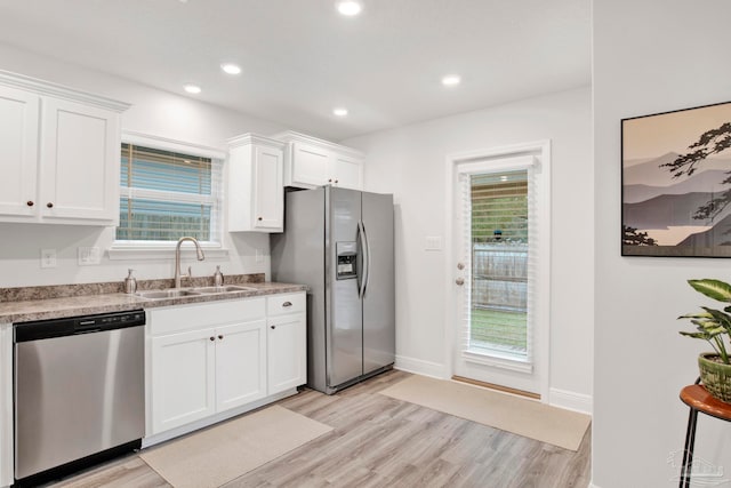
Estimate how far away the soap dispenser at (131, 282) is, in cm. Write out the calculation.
Opposite edges: (131, 268), (129, 294)
Physical size ~ 19.1 cm
Size in the image = sqrt((131 - 129)**2 + (294 - 268)**2) = 26 px
Focal length ~ 400 px
Distance from the camera = focal length * physical size / size in the image = 400 * 19.1 / 26 = 293.8 cm
